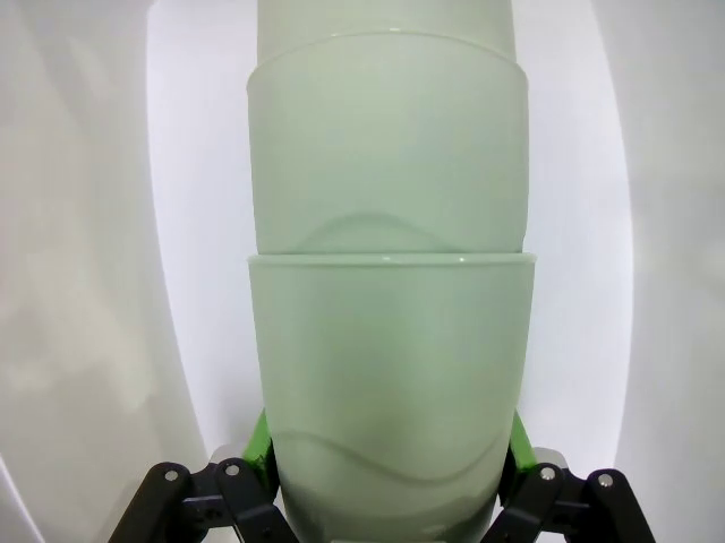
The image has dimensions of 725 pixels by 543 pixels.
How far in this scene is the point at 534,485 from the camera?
0.286ft

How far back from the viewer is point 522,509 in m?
0.081

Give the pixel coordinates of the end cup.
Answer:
(391, 386)

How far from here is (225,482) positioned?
0.293 ft

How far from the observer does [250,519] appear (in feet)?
0.259

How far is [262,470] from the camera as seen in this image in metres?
0.101

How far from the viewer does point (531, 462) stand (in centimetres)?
9.8

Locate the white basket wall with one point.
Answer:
[92,284]

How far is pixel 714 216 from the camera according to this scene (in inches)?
6.94
